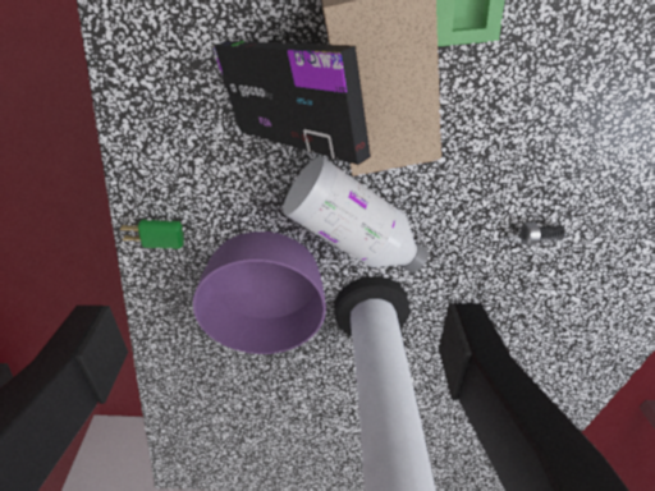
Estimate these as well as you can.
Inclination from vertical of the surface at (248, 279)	90 deg
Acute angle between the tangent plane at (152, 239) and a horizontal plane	1 deg
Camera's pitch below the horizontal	54 deg
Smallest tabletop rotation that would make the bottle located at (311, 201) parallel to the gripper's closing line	38 deg
